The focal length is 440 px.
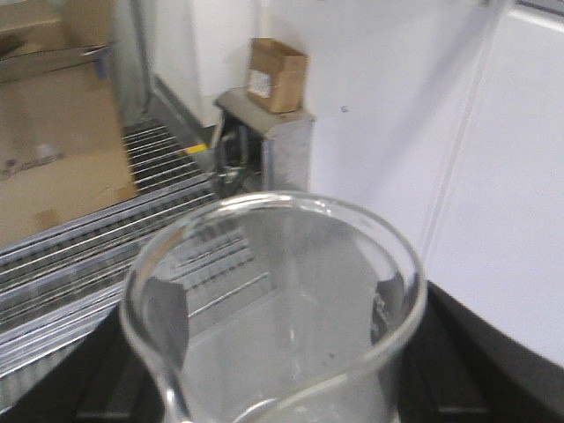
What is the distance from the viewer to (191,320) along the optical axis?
0.117 m

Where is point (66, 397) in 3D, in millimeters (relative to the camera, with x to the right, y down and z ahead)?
(-37, 34, 75)

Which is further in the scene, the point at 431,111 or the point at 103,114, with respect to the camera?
the point at 103,114

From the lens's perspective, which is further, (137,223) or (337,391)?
(137,223)

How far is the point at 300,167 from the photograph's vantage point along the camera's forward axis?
5.533 ft

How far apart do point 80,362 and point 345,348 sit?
0.203 feet

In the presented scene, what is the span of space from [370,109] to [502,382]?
127.0 cm

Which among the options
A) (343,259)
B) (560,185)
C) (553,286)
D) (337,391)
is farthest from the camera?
(553,286)

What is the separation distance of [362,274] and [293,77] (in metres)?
1.445

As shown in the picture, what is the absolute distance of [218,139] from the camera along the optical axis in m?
1.491

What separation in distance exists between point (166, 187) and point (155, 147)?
0.859 ft

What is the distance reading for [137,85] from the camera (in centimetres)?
179.1

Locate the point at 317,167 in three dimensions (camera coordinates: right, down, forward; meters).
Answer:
(0.138, -0.110, 1.667)

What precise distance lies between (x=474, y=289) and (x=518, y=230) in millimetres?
243

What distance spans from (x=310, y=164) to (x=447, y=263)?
681mm

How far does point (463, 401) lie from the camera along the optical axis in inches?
2.99

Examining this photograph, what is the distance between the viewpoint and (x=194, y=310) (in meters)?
0.135

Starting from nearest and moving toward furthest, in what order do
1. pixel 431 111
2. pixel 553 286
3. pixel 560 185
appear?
pixel 560 185
pixel 553 286
pixel 431 111

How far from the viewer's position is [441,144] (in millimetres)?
1089

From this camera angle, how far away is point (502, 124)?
3.040ft

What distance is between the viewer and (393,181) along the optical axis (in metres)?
1.299

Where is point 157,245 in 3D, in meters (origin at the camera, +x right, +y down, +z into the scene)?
(-0.031, 0.012, 0.108)

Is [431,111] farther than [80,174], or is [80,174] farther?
[80,174]
